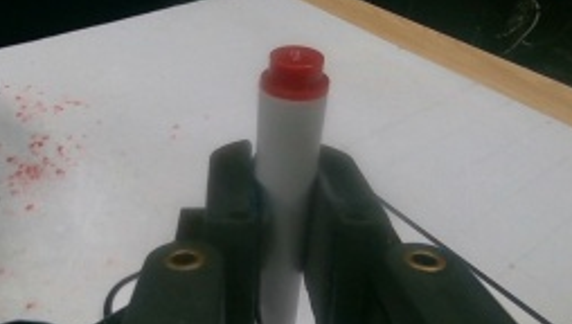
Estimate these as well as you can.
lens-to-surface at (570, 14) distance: 169.6 cm
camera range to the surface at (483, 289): 6.8 cm
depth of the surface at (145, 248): 24.4 cm
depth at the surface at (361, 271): 7.9 cm
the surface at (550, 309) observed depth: 23.7 cm
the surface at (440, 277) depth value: 7.0 cm
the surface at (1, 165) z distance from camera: 28.5 cm
